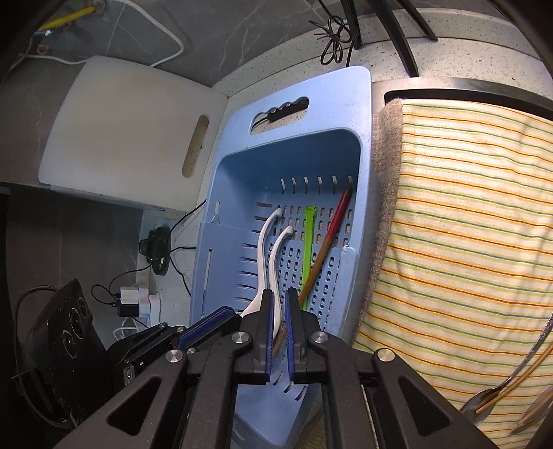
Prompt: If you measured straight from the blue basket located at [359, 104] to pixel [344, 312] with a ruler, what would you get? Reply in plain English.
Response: Just about 13 centimetres.

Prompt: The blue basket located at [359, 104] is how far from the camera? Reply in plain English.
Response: Depth: 11 centimetres.

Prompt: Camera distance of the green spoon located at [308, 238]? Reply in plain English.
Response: Around 22 centimetres.

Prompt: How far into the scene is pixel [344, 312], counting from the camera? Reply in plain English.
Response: Depth: 11 centimetres.

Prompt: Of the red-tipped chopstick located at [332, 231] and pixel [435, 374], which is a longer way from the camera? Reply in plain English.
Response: That would be the red-tipped chopstick located at [332, 231].

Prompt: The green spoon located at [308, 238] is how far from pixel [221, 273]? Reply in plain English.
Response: roughly 11 centimetres

